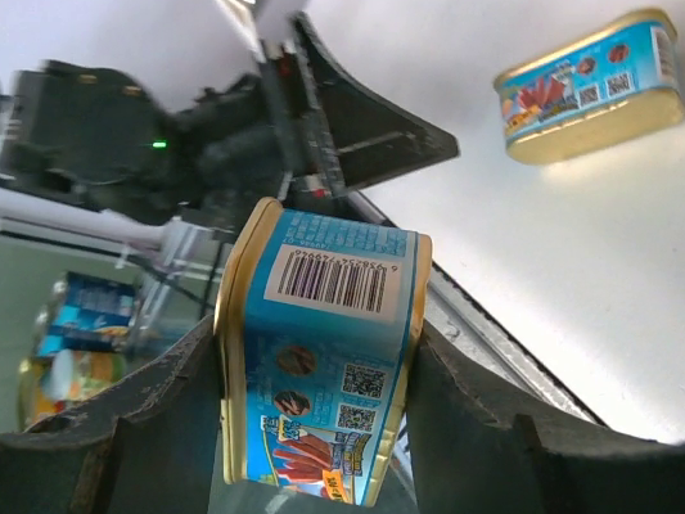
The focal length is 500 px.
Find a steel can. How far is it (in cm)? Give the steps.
Location: (604, 89)
Edges: (574, 41), (610, 144)
Size in the image = sqrt((610 - 574)**2 + (144 - 41)**2) = 109 px
Real size ~ 6.6 cm
Depth = focal length * real size / size in the image = 500 * 6.6 / 109 = 30.3 cm
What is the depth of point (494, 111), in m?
0.386
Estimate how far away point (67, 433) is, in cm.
6.8
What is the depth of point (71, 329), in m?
0.752
